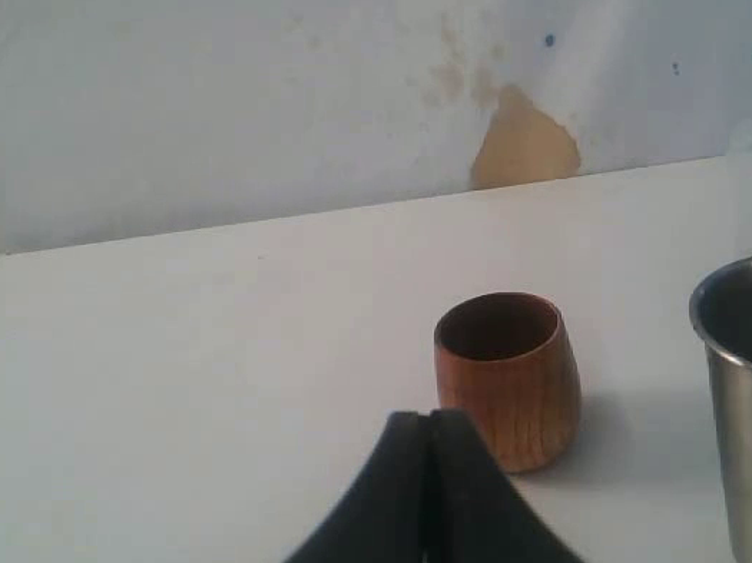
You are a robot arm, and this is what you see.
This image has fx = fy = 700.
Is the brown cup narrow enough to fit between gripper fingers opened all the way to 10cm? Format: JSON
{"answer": true}

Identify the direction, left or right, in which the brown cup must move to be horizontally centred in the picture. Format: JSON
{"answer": "left"}

